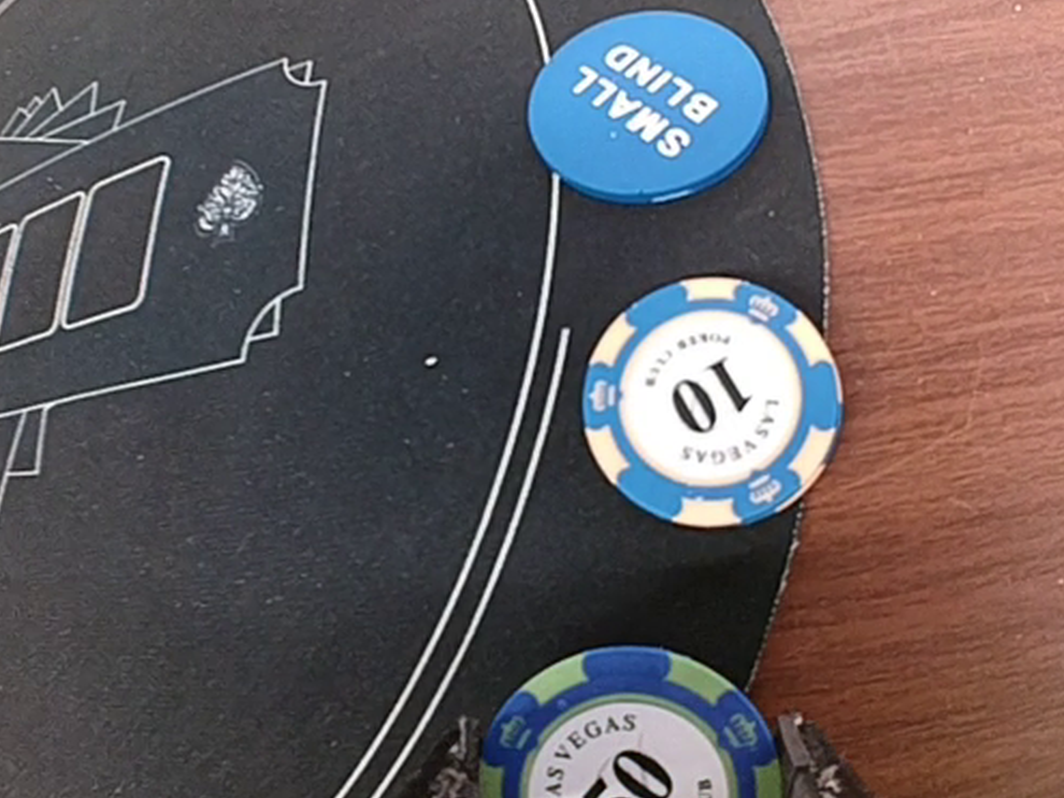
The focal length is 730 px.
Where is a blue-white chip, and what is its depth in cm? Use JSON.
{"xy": [710, 386], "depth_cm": 11.1}
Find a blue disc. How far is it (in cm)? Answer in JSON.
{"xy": [648, 108], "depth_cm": 13.8}
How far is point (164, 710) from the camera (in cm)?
11.8
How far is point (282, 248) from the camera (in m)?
0.147
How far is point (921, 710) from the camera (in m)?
0.102
